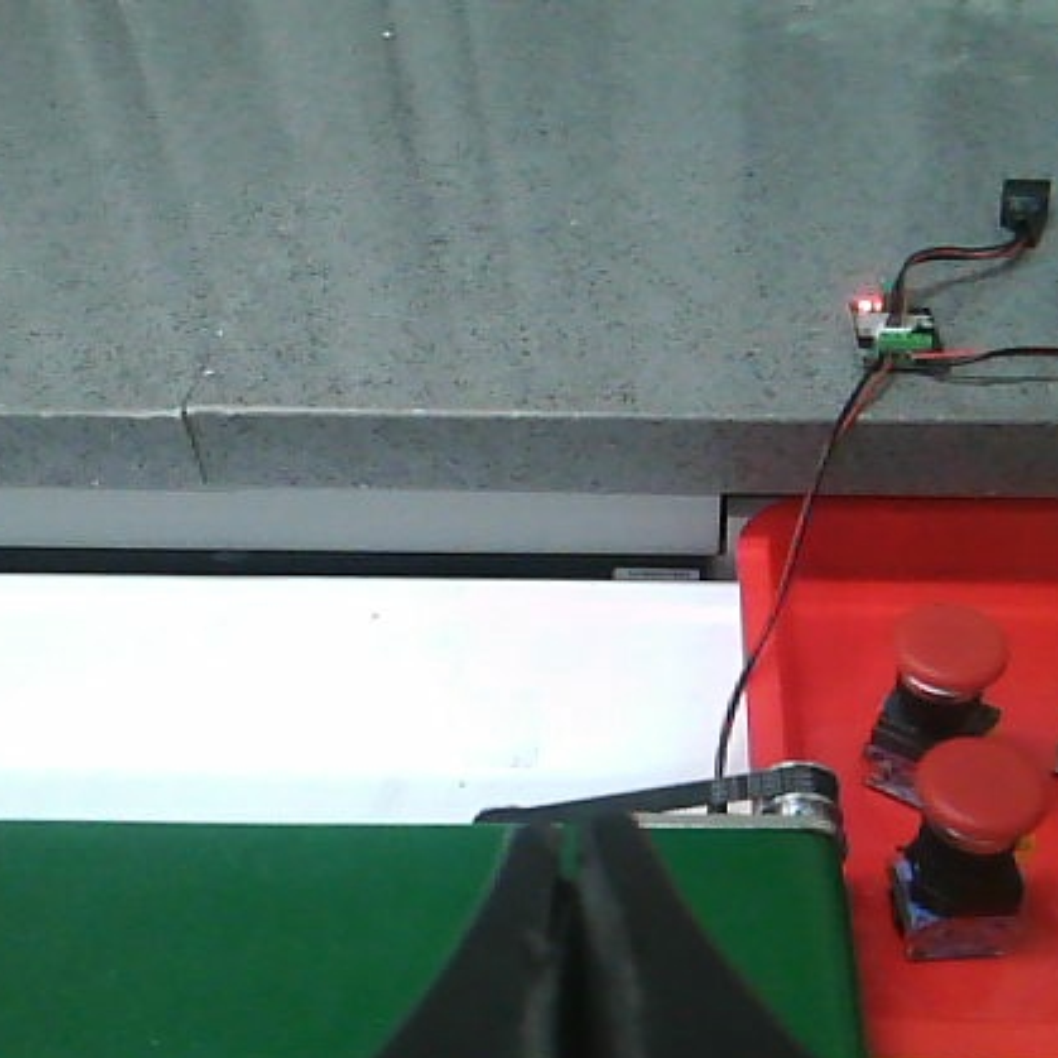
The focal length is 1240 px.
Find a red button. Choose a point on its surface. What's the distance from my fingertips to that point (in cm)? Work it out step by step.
Where the fingertips would meet: at (594, 918), depth: about 11.7 cm
Red button: at (983, 794), depth: about 37.3 cm
Forward = object depth - fingertip depth = 37.3 - 11.7 = 25.6 cm
Right of the fingertips: about 12.3 cm
Down from the fingertips: about 3.3 cm
Total distance = sqrt(forward^2 + right^2 + down^2) = sqrt(25.6^2 + 12.3^2 + 3.3^2) = 28.6 cm
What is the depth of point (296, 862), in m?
0.373
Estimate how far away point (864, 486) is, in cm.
50.7
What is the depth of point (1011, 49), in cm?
75.2
